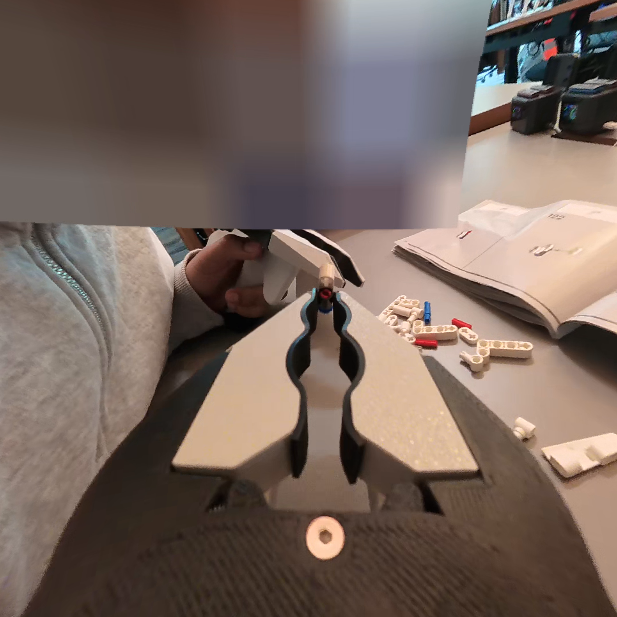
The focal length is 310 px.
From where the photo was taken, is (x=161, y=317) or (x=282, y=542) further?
(x=161, y=317)

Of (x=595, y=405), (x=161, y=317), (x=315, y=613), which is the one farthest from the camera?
(x=161, y=317)

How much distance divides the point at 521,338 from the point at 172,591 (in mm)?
231

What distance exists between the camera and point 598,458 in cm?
13.4

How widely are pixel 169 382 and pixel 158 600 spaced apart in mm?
280

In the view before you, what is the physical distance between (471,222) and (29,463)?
394 millimetres

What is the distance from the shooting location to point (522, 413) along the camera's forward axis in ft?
0.55

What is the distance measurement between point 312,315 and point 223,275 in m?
0.20

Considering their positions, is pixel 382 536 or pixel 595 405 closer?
pixel 382 536

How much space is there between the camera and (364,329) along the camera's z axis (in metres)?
0.10

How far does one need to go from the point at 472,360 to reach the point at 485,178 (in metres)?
0.35

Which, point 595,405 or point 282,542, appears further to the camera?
point 595,405

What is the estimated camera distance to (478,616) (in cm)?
3.9

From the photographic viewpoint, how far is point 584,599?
42 mm

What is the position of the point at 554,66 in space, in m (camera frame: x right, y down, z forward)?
(0.398, -0.390, 0.500)

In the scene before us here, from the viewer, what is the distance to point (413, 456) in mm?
64

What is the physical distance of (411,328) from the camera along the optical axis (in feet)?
0.80

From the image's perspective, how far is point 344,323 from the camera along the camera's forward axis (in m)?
0.11

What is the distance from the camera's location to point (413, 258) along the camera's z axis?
0.32m

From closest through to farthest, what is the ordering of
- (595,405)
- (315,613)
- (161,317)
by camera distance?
(315,613), (595,405), (161,317)

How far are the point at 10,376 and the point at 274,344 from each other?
16.1cm

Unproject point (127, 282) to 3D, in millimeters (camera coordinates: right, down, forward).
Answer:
(-147, -20, 269)

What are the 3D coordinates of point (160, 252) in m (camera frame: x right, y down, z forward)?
(-0.138, -0.051, 0.306)
